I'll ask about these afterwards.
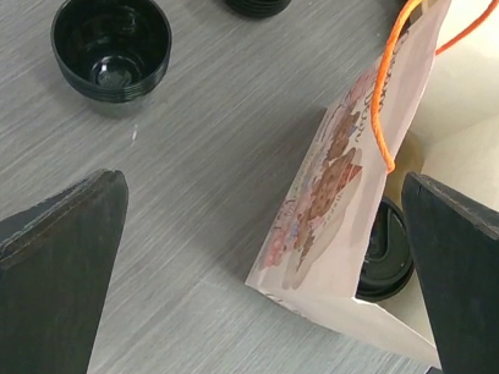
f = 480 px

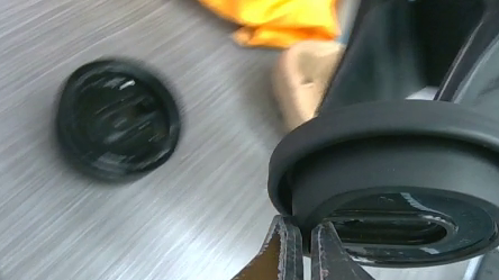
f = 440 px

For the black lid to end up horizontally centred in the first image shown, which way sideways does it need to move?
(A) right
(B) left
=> B
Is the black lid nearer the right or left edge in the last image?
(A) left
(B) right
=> A
